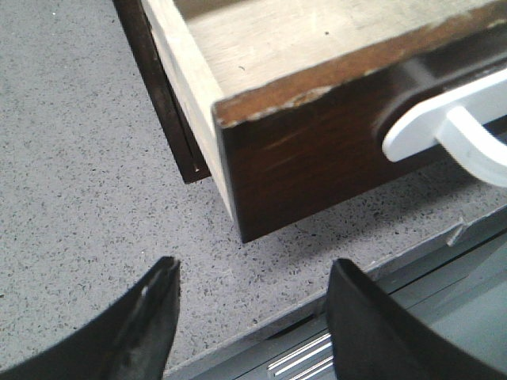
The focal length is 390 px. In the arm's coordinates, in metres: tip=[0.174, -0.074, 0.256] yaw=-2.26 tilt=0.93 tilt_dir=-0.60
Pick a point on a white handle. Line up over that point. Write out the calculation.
White handle: pixel (444, 127)
Spot straight below the gripper: (271, 358)
Gap right in the image ≈ 0.066 m
Gap up in the image ≈ 0.053 m
Image right, in the arm's axes = (cos(yaw), sin(yaw)) = (cos(-2.26), sin(-2.26)) = (-0.636, -0.772)
Image up, in the arm's axes = (-sin(yaw), cos(yaw)) = (0.772, -0.636)
Move = gap right × image right + gap up × image up = 0.066 × (-0.636, -0.772) + 0.053 × (0.772, -0.636) = (-0.001, -0.085) m
Target = tip + move = (0.174, -0.074) + (-0.001, -0.085) = (0.173, -0.159) m
Distance to move = √((-0.001)² + (-0.085)²) = 0.085 m
Lined up before moving (within 0.02 m)? 0.085 ≥ 0.02, so no
